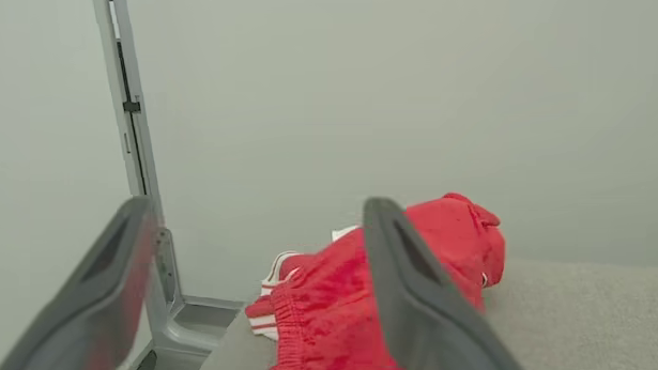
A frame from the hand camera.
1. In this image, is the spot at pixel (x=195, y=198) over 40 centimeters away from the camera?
yes
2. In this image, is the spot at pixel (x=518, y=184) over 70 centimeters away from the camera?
yes
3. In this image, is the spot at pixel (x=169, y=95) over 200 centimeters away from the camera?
no
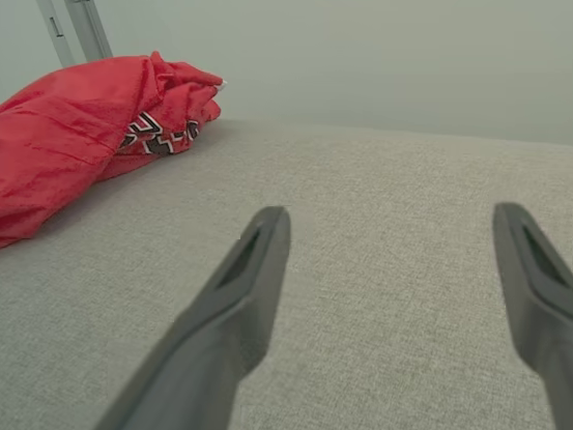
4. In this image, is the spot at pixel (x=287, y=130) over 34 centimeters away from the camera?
yes
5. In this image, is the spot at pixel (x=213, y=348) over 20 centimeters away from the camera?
no
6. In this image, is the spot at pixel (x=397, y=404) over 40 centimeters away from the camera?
no
